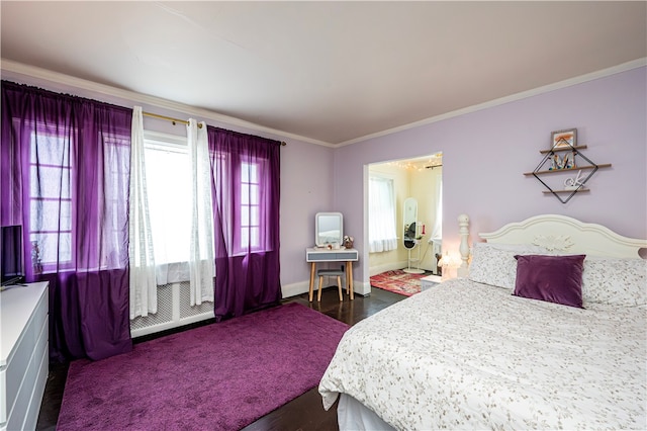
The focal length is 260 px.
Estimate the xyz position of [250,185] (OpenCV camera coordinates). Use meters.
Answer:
(-0.99, -0.40, 3.58)

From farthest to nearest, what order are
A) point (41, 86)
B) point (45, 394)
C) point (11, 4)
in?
1. point (41, 86)
2. point (45, 394)
3. point (11, 4)

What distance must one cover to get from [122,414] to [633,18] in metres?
4.20

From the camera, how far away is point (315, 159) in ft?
14.8

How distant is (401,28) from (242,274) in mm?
3090

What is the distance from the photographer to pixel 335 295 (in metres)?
4.28

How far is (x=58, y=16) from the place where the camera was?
1.67m

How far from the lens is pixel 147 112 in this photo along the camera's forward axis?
2.83 metres

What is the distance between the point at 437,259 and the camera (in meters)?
5.16

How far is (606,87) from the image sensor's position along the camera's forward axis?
7.51 feet

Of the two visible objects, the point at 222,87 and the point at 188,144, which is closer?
the point at 222,87

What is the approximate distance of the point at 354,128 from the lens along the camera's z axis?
3.89 meters

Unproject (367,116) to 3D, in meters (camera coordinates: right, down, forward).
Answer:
(0.57, -1.27, 3.40)

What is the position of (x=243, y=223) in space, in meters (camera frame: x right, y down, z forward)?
(-1.07, 0.10, 3.53)

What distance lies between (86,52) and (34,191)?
1.23m

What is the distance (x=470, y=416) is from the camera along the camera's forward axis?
40.5 inches

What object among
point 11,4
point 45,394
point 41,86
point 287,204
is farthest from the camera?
point 287,204

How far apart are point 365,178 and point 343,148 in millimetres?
752

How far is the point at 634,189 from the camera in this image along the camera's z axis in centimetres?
217

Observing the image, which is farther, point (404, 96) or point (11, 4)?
point (404, 96)

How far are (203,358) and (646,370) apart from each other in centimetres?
288

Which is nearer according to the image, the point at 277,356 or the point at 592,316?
the point at 592,316

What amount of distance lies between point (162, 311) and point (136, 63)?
2478 millimetres
